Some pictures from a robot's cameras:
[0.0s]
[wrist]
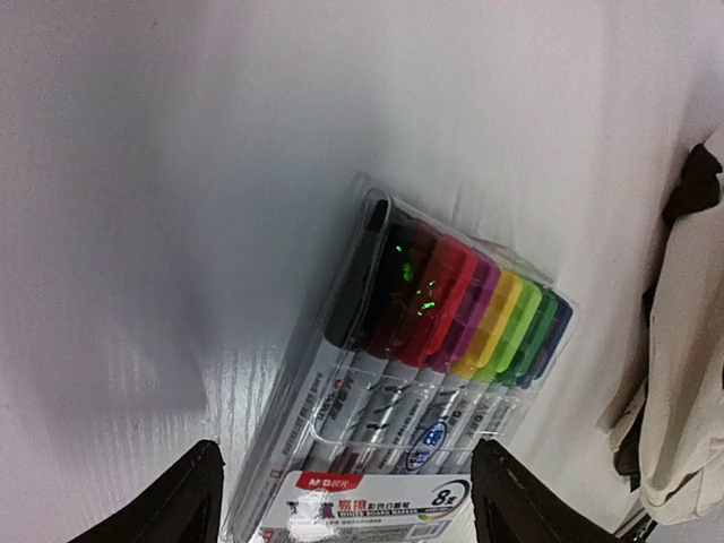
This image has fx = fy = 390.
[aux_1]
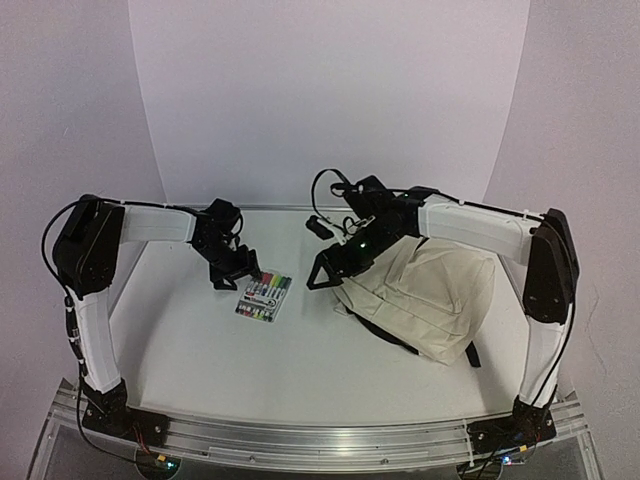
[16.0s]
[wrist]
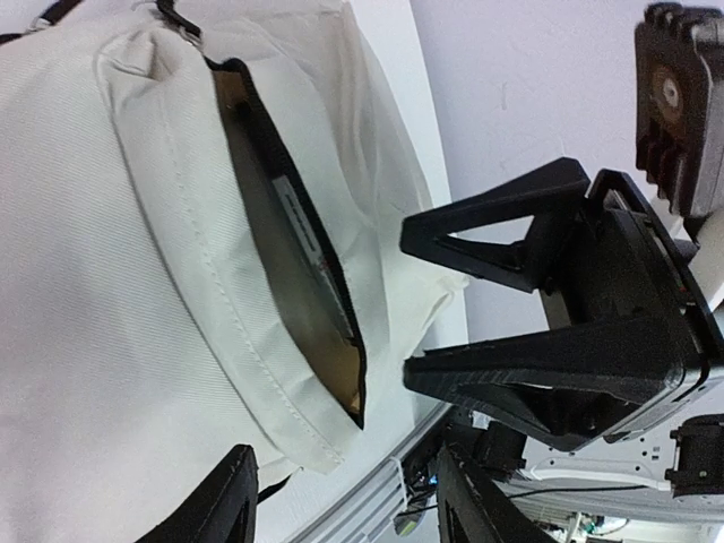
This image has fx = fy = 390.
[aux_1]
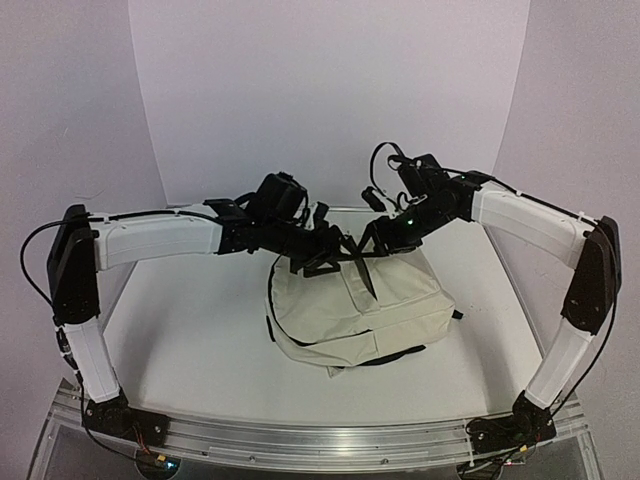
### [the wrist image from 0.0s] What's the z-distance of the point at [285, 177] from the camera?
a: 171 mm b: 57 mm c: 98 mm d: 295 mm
c

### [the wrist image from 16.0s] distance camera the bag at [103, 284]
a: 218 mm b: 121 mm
b

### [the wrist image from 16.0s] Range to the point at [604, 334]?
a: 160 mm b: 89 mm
b

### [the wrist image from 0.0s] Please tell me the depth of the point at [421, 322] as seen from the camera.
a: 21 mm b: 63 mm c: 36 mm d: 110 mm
d

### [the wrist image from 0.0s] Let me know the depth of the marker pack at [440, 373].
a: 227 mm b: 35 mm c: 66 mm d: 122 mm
d

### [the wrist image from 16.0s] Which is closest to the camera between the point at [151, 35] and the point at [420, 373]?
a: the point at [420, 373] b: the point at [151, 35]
a

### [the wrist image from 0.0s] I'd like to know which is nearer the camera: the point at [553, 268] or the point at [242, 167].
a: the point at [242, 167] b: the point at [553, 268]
a

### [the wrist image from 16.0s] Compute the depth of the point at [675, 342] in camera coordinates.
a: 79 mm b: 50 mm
a

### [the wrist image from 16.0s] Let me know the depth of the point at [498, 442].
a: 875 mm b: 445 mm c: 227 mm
b

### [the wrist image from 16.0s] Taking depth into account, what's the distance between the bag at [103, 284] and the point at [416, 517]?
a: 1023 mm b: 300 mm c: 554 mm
c

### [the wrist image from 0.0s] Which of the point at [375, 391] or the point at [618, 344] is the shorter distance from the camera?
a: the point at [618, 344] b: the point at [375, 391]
b

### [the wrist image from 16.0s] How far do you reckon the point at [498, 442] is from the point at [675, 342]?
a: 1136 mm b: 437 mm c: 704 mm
b

